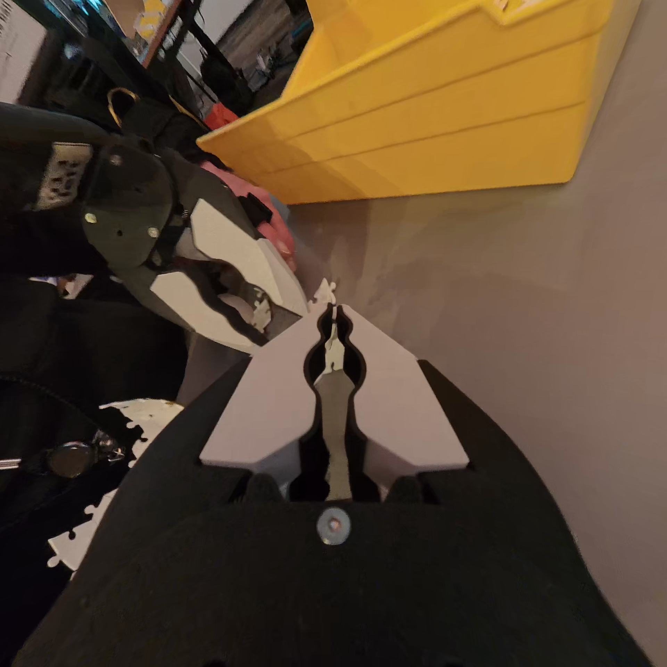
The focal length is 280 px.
What is the depth value of the point at [110, 81], in cm? Number only. -> 94.7
distance from the point at [81, 103] to the point at [246, 439], in cm? Number only. -> 133.4
How far does the camera sit from the point at [246, 439], in cm? Number only. -> 6.8
For this image, is the point at [377, 151] less than 7.4 centimeters away from the camera? -> no
Depth of the point at [555, 123] from the viewer, in cm? Number only. -> 12.6
In this picture, how far from the camera is the point at [79, 442], in cm? Number only. -> 23.2
Give me the depth of the point at [40, 522]. (Unit: cm) Number only. -> 22.1
